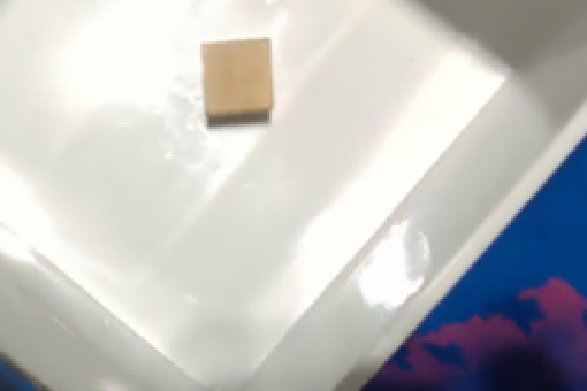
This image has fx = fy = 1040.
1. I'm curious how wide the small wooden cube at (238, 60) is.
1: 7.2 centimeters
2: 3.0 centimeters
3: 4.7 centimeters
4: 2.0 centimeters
4
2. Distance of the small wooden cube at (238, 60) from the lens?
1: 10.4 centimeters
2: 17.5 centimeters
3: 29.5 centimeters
3
